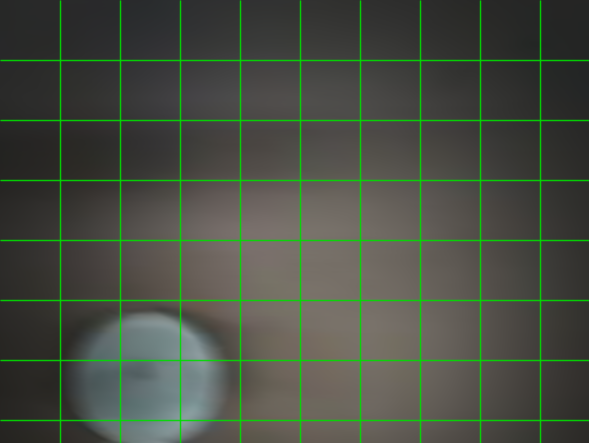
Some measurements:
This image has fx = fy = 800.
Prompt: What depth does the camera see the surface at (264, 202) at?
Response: The surface at (264, 202) sits about 332 millimetres away.

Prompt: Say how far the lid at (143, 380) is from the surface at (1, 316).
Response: Close to 67 millimetres.

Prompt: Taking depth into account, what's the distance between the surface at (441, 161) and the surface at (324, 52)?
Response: Around 67 millimetres, point to point.

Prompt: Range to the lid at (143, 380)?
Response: The lid at (143, 380) sits about 337 millimetres away.

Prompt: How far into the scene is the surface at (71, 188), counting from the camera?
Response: The camera is 318 millimetres from the surface at (71, 188).

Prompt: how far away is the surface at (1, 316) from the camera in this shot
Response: It's about 324 millimetres away.

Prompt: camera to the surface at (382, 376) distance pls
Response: Its depth is about 357 millimetres.

